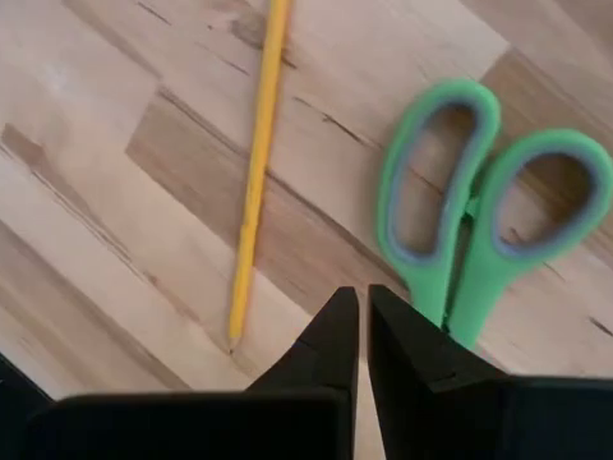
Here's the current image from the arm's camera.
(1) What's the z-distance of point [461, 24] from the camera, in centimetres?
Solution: Roughly 13.3 centimetres from the viewpoint.
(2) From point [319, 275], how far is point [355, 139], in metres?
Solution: Straight line: 0.060 metres.
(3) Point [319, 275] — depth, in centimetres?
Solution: I'd say 18.1 centimetres.
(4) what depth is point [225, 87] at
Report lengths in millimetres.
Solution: Depth: 168 millimetres.
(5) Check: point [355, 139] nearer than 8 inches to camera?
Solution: Yes.
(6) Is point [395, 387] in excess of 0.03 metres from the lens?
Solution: Yes.
